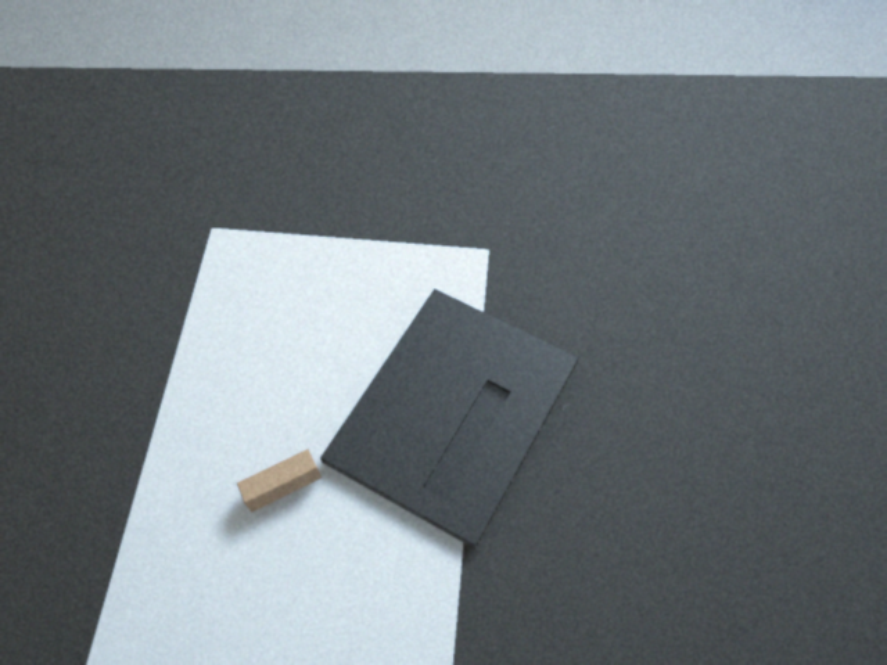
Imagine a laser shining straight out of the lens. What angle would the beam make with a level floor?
61°
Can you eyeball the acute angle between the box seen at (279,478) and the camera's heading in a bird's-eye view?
63°
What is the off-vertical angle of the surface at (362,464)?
90°
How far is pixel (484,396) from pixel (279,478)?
19.3 cm
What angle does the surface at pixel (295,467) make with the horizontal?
1°
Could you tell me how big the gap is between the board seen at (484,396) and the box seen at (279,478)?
0.5 cm
